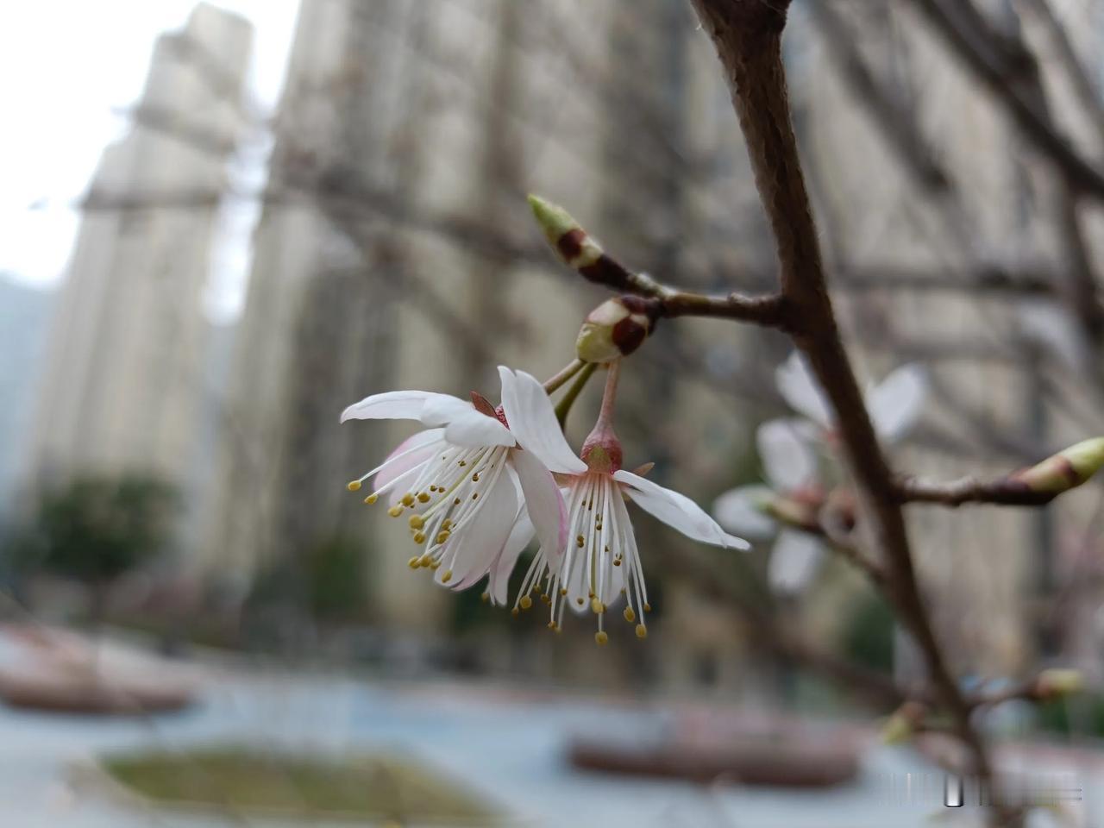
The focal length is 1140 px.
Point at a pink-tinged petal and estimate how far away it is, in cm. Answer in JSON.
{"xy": [677, 511], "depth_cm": 9.7}
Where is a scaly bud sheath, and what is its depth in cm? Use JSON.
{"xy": [579, 247], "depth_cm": 8.8}
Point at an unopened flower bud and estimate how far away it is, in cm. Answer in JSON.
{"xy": [615, 329], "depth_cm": 8.6}
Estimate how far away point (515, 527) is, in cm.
10.7
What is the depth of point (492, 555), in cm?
10.6
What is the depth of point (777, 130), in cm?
7.9
